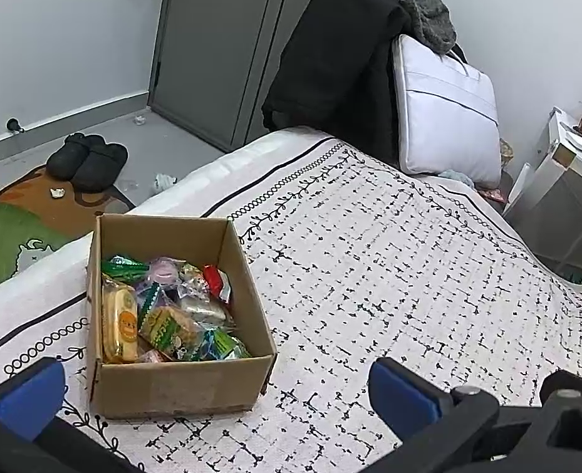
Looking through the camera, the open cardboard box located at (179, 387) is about 37.0 cm away.
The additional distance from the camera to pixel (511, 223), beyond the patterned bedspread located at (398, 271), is 30.5 cm.
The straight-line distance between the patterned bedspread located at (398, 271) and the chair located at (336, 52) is 43.7 cm.
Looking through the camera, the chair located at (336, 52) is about 83.8 cm away.
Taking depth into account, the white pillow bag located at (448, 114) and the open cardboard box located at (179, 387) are 78.9 cm apart.
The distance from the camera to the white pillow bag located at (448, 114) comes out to 91.5 cm.
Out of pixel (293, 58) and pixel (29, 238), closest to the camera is pixel (293, 58).
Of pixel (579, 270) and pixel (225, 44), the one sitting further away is pixel (225, 44).
